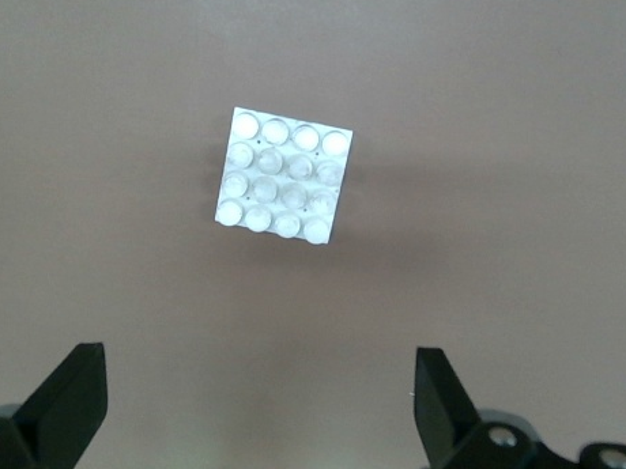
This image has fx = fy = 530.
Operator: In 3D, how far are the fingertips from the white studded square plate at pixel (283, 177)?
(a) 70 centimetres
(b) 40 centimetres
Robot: b
